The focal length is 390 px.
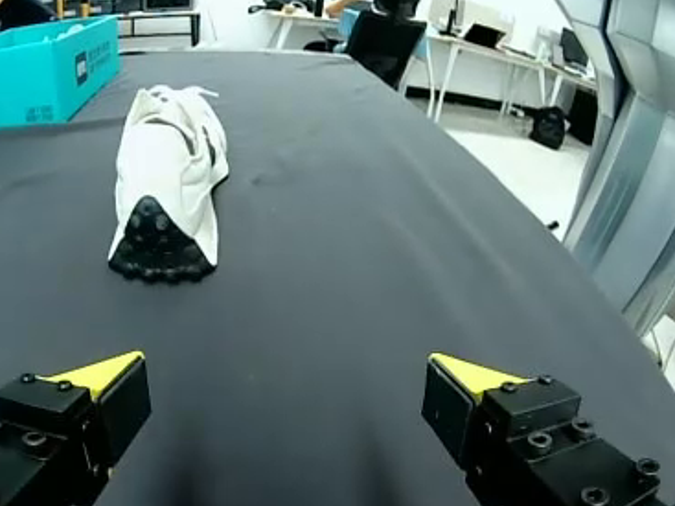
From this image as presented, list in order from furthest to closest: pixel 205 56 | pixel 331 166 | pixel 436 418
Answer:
pixel 205 56 → pixel 331 166 → pixel 436 418

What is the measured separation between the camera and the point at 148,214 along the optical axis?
0.238 meters

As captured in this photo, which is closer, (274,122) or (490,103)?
(274,122)

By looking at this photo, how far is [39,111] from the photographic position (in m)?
0.437

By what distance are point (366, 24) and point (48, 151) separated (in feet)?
6.735

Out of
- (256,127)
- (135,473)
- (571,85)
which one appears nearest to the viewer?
(135,473)

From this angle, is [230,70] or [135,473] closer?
[135,473]

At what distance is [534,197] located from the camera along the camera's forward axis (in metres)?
2.293

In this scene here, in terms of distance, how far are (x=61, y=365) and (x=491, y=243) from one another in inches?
16.26

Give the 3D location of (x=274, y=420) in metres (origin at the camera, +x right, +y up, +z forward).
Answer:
(-0.035, -0.102, 0.218)

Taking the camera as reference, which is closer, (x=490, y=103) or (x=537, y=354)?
(x=537, y=354)

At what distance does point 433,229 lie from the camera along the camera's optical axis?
0.410 m

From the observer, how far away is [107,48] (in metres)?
0.627

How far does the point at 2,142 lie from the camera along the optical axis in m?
0.402

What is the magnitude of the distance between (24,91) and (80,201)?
283mm

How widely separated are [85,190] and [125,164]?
0.541 ft

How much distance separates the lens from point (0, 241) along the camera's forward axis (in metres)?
0.266

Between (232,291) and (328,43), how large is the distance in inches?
104.51

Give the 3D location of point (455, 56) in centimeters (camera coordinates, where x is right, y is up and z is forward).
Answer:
(107.6, 167.1, 297.0)

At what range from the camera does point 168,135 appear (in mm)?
247

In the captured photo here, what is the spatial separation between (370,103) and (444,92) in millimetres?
2920

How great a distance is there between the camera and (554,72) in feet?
10.537

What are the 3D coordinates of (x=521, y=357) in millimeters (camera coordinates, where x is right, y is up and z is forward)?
(152, -88, 286)
